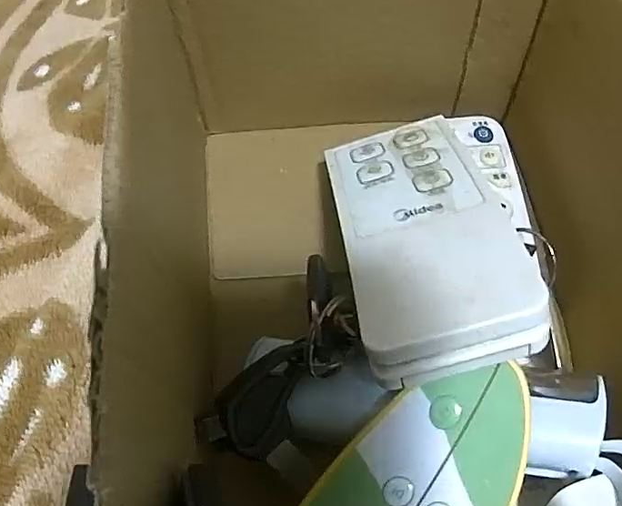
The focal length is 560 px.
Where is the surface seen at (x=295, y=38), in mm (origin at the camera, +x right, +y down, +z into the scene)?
(-1, -77, 193)

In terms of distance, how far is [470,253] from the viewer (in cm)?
14.9

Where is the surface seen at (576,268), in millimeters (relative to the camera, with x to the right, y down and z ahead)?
(102, 2, 195)

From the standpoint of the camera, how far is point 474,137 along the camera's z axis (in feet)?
0.714

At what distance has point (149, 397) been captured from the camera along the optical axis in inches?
4.11

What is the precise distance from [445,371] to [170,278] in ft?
0.238

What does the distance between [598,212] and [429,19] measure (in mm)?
87

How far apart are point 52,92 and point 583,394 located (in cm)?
29.7

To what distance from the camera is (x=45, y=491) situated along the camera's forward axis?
17.9 cm

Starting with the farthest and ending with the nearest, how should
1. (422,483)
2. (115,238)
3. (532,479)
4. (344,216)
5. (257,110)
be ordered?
(257,110) > (344,216) > (532,479) > (422,483) > (115,238)

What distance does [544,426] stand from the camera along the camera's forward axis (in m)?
0.139

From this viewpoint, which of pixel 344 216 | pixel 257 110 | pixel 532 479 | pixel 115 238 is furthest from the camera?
pixel 257 110

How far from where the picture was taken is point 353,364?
6.14 inches

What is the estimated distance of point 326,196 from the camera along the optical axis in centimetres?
22.2

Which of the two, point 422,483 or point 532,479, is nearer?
point 422,483

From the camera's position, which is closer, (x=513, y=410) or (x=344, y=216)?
(x=513, y=410)

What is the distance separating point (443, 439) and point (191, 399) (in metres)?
0.067

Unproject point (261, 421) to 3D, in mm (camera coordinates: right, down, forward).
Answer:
(-13, 49, 158)

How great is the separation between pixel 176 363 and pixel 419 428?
62 millimetres

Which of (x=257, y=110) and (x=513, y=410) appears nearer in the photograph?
(x=513, y=410)

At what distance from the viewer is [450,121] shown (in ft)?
0.733

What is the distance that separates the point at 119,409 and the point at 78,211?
0.180 m

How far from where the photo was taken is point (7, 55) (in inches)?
12.65
